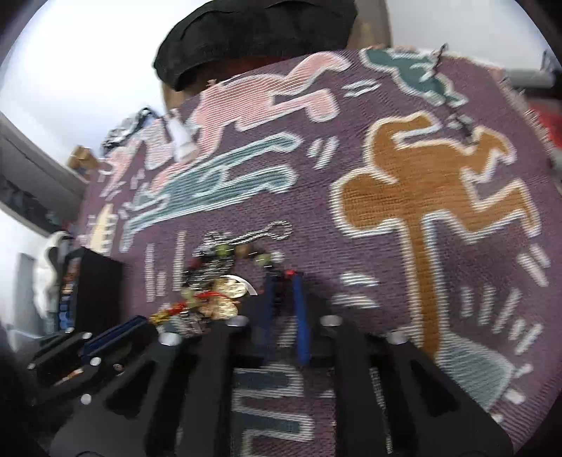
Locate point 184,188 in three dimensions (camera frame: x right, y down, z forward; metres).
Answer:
(-0.101, -0.038, 0.208)

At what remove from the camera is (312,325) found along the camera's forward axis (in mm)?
79

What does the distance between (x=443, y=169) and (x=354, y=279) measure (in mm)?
106

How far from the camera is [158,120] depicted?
0.948 ft

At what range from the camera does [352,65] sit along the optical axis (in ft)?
0.636

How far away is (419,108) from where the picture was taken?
151 millimetres

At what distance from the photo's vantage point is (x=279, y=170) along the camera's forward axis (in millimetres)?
172

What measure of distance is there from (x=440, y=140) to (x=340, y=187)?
100 millimetres

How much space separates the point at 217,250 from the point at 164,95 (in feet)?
1.535

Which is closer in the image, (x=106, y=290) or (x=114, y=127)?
(x=106, y=290)

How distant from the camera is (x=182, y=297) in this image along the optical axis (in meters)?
0.155

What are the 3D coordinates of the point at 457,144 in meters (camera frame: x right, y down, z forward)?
(0.145, -0.067, 0.125)

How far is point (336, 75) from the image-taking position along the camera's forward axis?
7.86 inches

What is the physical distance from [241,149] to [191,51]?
33.8cm

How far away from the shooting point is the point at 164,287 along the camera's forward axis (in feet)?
0.546

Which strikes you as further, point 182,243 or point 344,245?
point 182,243

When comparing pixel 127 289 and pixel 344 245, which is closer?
pixel 344 245
